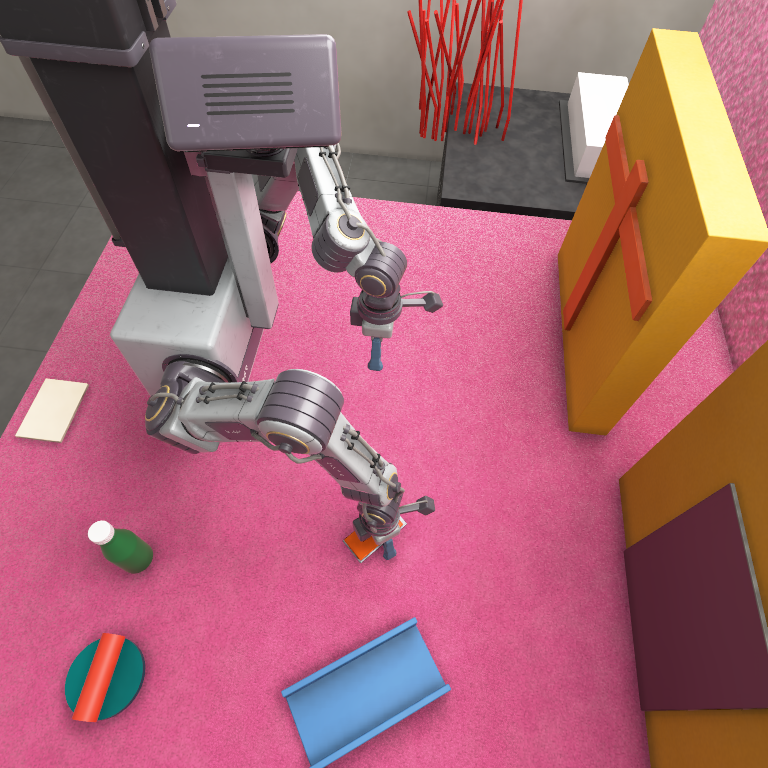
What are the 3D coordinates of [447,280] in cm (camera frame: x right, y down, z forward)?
(16.0, -26.0, 136.2)

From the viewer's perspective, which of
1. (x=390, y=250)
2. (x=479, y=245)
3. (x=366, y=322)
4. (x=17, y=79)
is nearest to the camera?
(x=390, y=250)

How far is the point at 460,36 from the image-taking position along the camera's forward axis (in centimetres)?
166.7

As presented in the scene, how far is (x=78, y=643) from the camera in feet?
2.988

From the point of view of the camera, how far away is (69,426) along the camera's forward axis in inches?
44.08

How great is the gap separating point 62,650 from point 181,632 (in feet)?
0.635

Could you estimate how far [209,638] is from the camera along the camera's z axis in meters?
0.921

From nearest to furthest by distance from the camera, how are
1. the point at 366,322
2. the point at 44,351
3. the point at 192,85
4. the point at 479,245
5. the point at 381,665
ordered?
the point at 192,85 < the point at 366,322 < the point at 381,665 < the point at 479,245 < the point at 44,351

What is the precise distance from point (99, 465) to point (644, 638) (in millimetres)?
1047

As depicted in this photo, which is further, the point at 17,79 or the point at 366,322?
the point at 17,79

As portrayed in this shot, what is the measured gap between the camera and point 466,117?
6.302 feet

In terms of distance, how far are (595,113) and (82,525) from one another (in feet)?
6.414

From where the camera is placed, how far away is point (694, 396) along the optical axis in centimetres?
120.4

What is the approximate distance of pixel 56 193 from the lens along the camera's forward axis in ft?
8.411

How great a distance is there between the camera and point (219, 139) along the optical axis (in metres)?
0.554

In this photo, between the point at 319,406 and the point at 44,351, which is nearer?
the point at 319,406

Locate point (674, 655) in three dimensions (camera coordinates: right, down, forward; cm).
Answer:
(43.1, 40.3, 80.4)

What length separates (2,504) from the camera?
40.56 inches

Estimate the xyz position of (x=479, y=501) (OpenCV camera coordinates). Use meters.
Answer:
(0.187, 0.230, 1.062)

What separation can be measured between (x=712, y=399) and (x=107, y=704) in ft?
3.406

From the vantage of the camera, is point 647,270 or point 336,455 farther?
point 647,270

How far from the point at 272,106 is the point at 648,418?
3.256 feet

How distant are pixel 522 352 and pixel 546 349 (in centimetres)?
5.8
